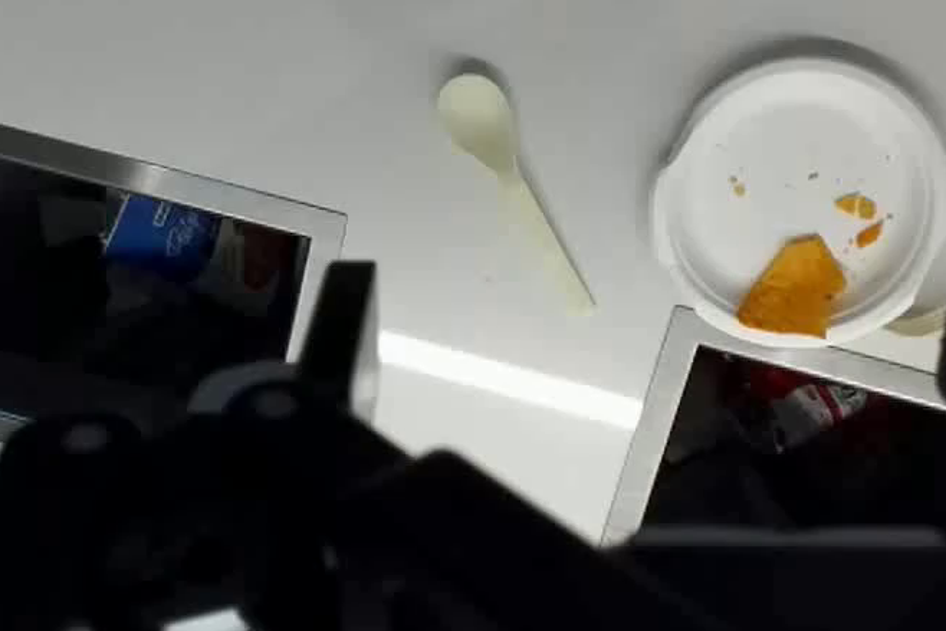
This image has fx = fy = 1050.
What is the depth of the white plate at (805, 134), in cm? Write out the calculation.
Real span ≈ 14.9 cm
Edges: (736, 336), (868, 72)
Apparent span = √((868 - 736)² + (336 - 72)²) = 295 px
Distance = focal length × real span / apparent span = 1050 × 14.9 / 295 = 53.0 cm
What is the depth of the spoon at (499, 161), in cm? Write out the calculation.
Real span ≈ 14.3 cm
Edges: (457, 76), (575, 313)
Apparent span = √((575 - 457)² + (313 - 76)²) = 265 px
Distance = focal length × real span / apparent span = 1050 × 14.3 / 265 = 56.7 cm
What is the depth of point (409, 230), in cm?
56.9
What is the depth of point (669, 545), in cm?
9.8
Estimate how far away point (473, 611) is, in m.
0.08
